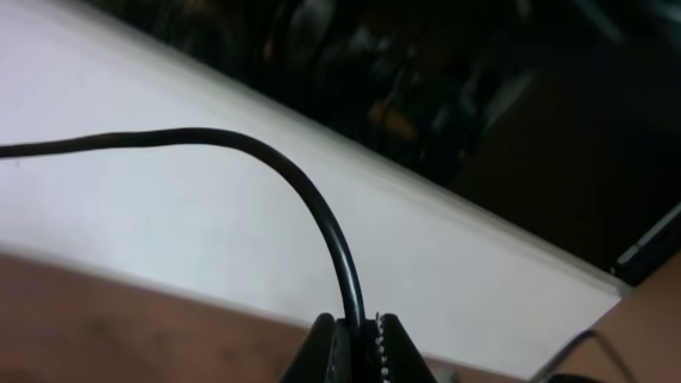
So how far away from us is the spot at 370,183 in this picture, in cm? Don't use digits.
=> Sixty-five centimetres
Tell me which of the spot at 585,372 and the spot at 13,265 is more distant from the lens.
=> The spot at 585,372
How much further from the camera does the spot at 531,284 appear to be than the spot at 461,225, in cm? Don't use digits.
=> Twelve centimetres
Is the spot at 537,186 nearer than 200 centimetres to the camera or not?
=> Yes
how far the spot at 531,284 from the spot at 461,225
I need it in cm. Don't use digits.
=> Twenty-eight centimetres
